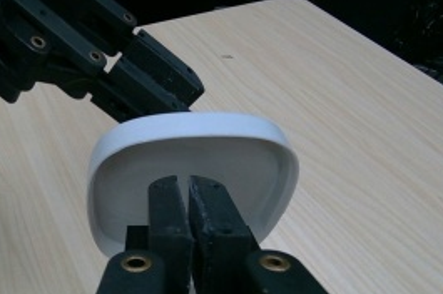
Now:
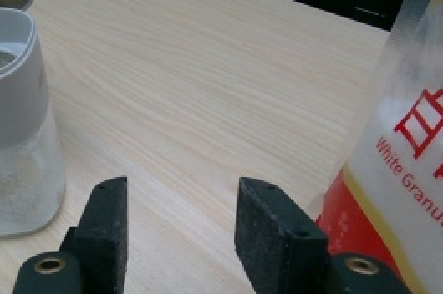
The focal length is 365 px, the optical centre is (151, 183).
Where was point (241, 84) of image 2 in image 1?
[436, 272]
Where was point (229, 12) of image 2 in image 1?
[423, 135]
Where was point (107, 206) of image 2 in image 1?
on the gripper
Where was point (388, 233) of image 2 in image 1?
out of view
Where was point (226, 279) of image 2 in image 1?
out of view
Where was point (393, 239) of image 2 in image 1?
out of view
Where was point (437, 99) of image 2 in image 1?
out of view
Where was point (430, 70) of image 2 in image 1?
out of view
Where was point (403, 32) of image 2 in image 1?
out of view
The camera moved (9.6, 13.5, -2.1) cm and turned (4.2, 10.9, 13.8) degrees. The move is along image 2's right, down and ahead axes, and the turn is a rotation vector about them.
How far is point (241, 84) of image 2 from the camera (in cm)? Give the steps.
Same point in image 1: (436, 272)
Lens distortion: small
With the camera's turn undone = (436, 272) rotated by (-4.2, -10.9, -13.8) degrees = (355, 232)
Parallax in y = 232 - 84 = 148 px
Pixels from centre = 232 - 183 = 49 px
Depth = (focal length * move down - pixels from centre * move ahead) / parallax = (365 * 13.5 - 49 * (-2.1)) / 148 = (4927.5 - (-102.9)) / 148 = 5030.4 / 148 = 34.0 cm
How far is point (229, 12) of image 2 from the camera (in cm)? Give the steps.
Same point in image 1: (423, 135)
Lens distortion: small
With the camera's turn undone = (423, 135) rotated by (-4.2, -10.9, -13.8) degrees = (312, 117)
Parallax in y = 117 - 12 = 105 px
Pixels from centre = 117 - 183 = -66 px
Depth = (focal length * move down - pixels from centre * move ahead) / parallax = (365 * 13.5 - (-66) * (-2.1)) / 105 = (4927.5 - 138.6) / 105 = 4788.9 / 105 = 45.6 cm
